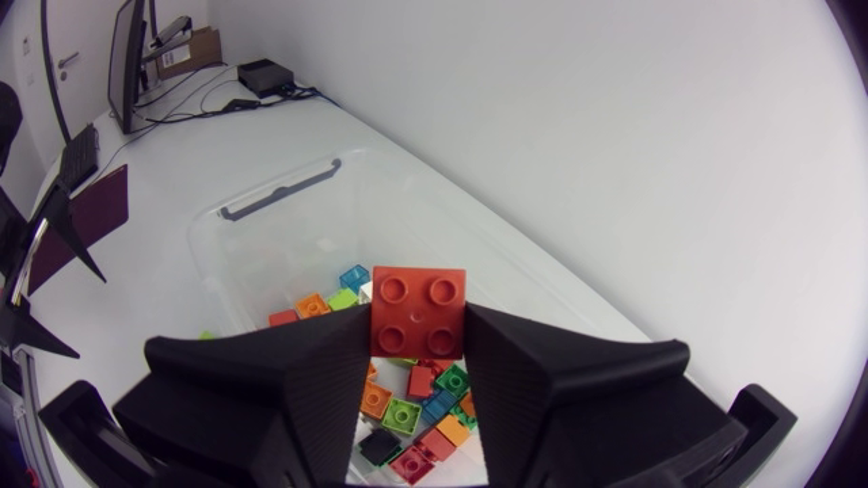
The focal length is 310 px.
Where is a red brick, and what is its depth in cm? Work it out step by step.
Location: (417, 311)
Endpoints: (416, 358), (419, 268)
Apparent size = sqrt((419 - 416)^2 + (358 - 268)^2) = 90 px
Actual size: about 2.9 cm
Depth = focal length * actual size / apparent size = 310 * 2.9 / 90 = 10.0 cm
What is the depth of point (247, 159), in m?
0.536
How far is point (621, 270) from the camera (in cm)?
39.7
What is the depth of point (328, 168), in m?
0.272
